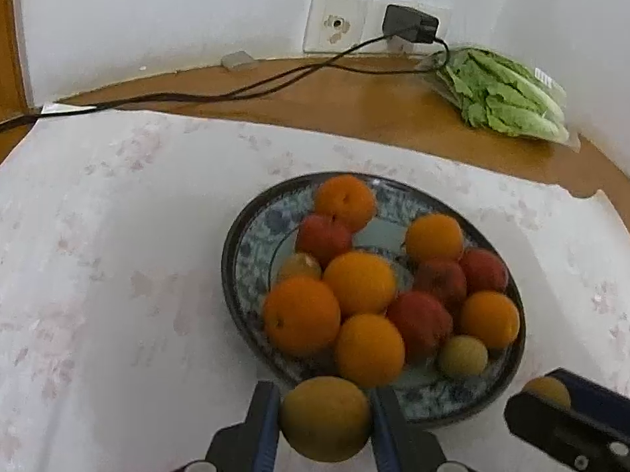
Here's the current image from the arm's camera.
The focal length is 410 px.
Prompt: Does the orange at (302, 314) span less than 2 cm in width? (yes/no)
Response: no

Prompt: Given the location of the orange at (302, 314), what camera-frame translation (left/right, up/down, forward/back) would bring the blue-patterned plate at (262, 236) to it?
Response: right 2.5 cm; down 4.0 cm; back 5.7 cm

